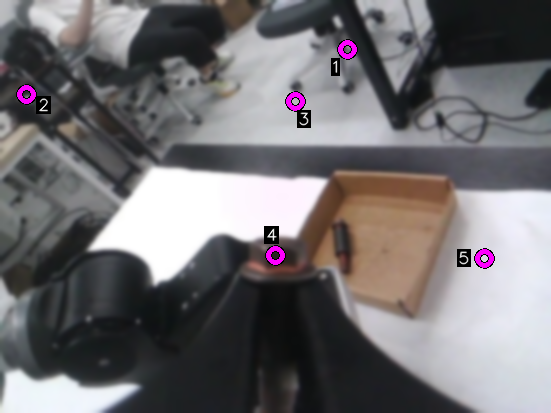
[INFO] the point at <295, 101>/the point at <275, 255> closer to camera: point at <275, 255>
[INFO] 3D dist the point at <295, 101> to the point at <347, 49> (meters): 0.4
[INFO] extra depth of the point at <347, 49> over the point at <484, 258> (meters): 1.8
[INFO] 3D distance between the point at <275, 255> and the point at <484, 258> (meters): 0.4
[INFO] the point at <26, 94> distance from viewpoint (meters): 1.9
